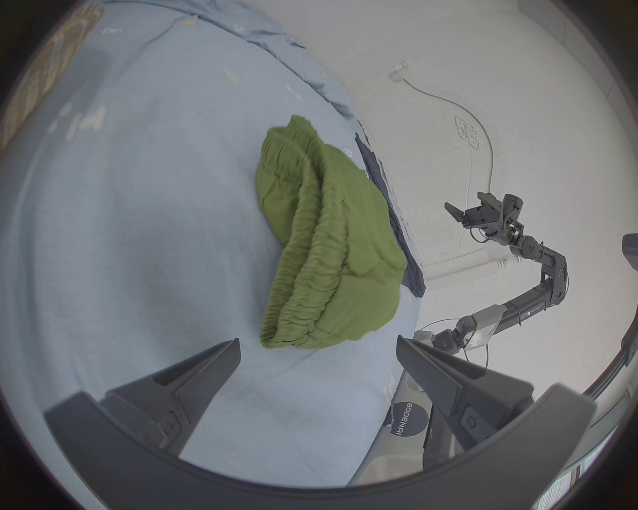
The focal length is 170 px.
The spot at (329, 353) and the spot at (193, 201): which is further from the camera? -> My answer is the spot at (329, 353).
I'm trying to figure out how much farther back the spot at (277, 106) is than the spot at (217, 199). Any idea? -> About 11.8 cm.
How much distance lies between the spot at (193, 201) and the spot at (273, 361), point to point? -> I'd say 13.0 cm.
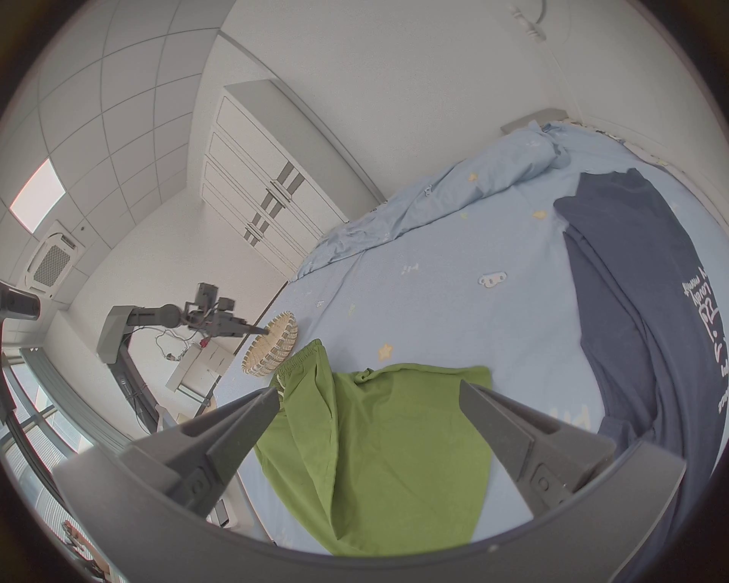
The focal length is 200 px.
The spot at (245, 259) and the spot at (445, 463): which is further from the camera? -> My answer is the spot at (245, 259).
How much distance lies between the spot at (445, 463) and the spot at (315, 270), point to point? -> I'd say 113.4 cm.
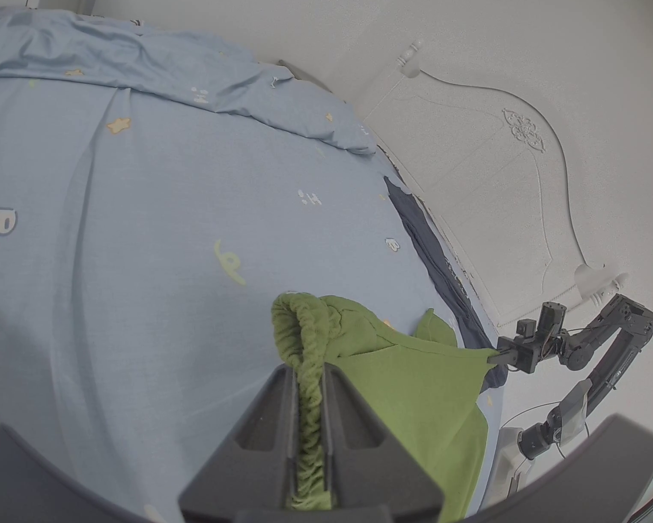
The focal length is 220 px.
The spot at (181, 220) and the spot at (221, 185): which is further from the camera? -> My answer is the spot at (221, 185).
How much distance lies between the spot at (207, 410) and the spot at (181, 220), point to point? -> I'd say 17.2 cm.
